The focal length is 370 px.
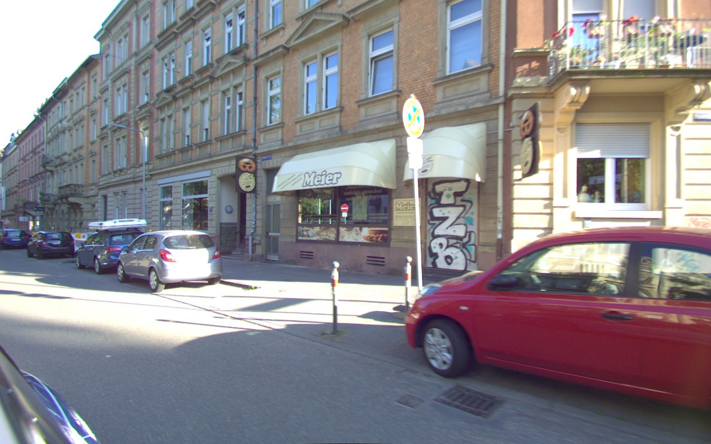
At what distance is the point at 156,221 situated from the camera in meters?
21.9

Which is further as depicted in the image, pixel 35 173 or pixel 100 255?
pixel 35 173

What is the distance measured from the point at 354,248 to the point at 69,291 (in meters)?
7.53

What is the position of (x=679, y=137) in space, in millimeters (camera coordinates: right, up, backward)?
(7084, 1739, -7942)

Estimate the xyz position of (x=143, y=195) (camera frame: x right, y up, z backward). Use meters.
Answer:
(-13.43, 1.61, -23.99)

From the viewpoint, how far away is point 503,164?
8471mm

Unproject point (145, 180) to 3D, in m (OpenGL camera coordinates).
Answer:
(-12.65, 2.45, -22.84)

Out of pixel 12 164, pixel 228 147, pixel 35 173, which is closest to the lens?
pixel 228 147

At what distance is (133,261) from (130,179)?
17.0m

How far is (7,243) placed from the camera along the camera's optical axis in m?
28.5

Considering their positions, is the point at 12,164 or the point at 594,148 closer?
the point at 594,148

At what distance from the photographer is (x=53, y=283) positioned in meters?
10.6

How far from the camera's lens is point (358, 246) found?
1131cm

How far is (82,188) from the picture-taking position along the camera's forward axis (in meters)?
32.0

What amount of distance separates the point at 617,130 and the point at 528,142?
93.1 inches

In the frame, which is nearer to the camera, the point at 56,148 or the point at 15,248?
the point at 15,248

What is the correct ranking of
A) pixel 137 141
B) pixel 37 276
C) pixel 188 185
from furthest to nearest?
pixel 137 141
pixel 188 185
pixel 37 276

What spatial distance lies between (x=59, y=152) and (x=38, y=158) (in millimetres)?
11198

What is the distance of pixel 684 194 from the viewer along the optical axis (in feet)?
26.0

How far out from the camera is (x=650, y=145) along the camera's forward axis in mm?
8227

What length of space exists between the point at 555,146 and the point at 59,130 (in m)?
47.9

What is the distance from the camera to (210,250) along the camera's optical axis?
963cm

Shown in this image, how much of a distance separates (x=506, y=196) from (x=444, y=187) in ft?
5.23
